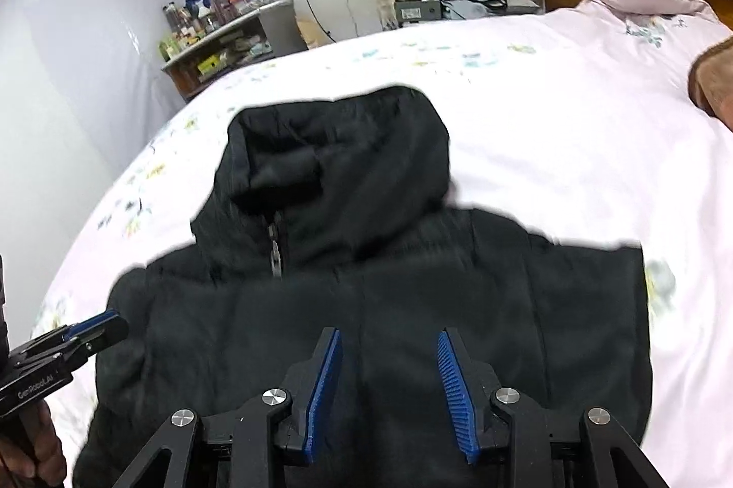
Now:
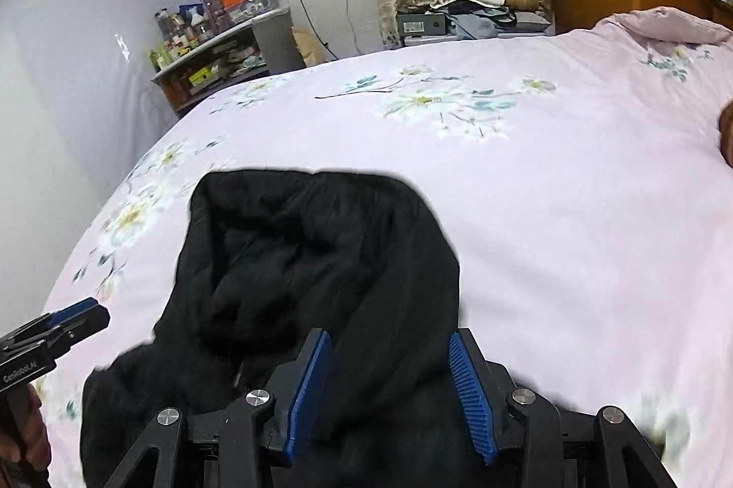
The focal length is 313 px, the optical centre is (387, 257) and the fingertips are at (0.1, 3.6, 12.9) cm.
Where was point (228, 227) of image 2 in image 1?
[259, 150]
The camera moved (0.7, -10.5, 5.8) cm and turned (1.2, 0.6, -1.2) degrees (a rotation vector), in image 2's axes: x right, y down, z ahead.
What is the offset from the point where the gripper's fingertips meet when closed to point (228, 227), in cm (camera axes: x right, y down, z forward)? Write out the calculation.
In image 1: (259, 150)
Lens distortion: too large to triangulate
Depth by eye ~ 30.3 cm
Right of the camera ~ -17.0 cm
Down from the camera ~ -3.1 cm
Offset = (right, down, depth) - fingertips = (-17.0, -3.1, 30.3) - (0.1, 3.6, 12.9) = (-17.1, -6.7, 17.4) cm
Between the fingers? no
